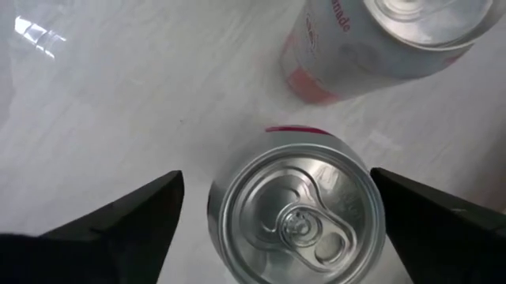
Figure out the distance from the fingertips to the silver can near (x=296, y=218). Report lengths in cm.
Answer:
1.5cm away.
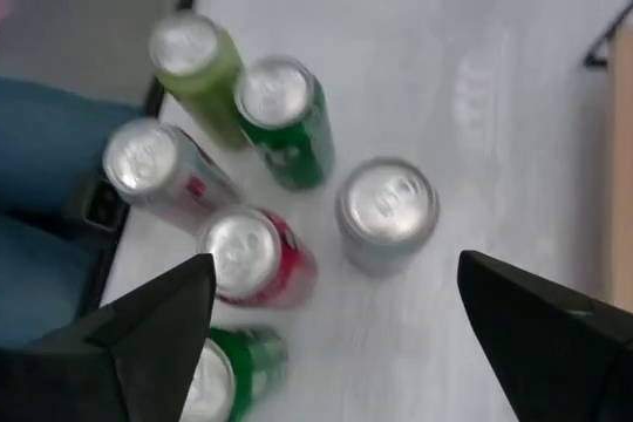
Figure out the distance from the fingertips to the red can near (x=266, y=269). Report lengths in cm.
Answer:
12.4cm away.
